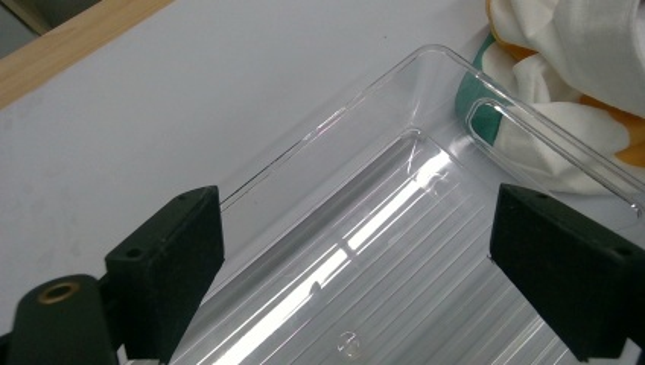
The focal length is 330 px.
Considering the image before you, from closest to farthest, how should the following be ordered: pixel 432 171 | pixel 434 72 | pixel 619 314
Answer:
pixel 619 314 < pixel 434 72 < pixel 432 171

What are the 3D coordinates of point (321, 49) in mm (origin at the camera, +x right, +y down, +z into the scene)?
(-1, -109, 269)

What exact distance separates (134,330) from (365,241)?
15.1cm

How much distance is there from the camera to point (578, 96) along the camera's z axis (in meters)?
0.194

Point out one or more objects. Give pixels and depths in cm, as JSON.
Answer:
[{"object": "ribbed tray", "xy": [396, 251], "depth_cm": 19.8}, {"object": "bag", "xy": [578, 69], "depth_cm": 17.6}]

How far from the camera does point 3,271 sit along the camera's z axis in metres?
0.221

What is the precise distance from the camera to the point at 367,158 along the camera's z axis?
0.225 m

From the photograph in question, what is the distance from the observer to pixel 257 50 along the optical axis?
0.276 meters

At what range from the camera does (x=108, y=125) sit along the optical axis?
0.856ft

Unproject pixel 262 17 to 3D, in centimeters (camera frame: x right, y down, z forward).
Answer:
(-5.4, -14.6, 29.1)

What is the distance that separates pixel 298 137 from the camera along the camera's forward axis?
23.8cm

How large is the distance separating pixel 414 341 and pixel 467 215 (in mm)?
81

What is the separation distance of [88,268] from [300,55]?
21.7 cm

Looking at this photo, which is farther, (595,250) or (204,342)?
(204,342)

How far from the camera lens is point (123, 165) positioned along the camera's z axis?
245 mm

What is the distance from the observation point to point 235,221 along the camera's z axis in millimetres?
217

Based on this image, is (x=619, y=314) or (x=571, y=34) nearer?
(x=619, y=314)

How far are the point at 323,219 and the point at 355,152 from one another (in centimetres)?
5.2
